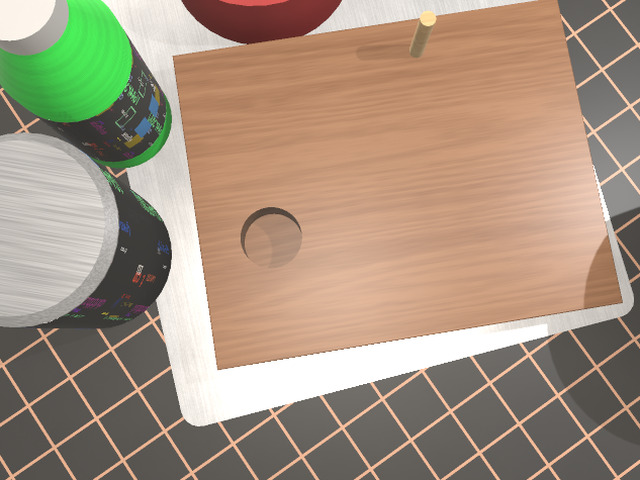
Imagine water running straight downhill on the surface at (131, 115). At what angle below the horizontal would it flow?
90°

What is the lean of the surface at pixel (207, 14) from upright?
0°

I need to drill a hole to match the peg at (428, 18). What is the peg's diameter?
0.007 m

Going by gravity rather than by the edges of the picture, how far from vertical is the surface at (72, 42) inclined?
25°

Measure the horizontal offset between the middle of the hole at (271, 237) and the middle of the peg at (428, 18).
0.121 m

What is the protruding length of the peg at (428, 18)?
0.039 m

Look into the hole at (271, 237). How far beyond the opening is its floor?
0.021 m

